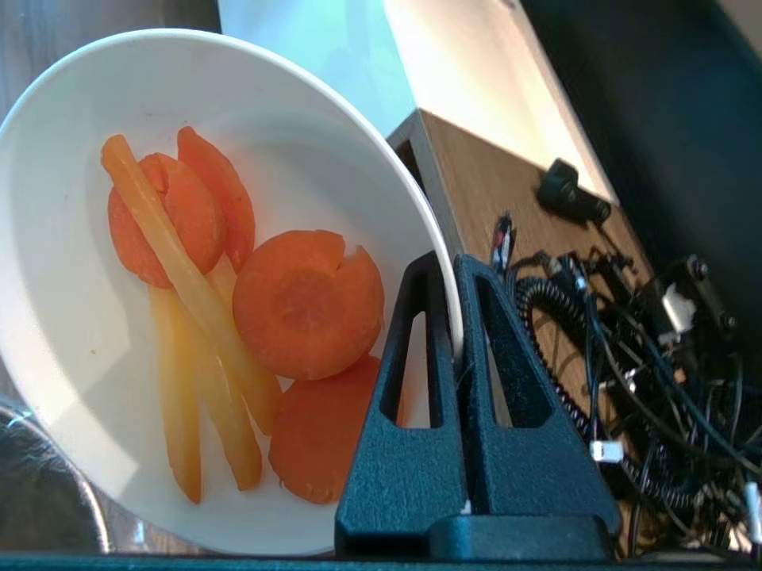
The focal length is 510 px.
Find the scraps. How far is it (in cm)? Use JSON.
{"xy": [303, 304], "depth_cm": 14.6}
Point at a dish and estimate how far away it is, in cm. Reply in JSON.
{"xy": [58, 317], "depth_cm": 14.5}
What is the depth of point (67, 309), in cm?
14.6
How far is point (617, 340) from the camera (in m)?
0.417
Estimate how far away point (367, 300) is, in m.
0.145
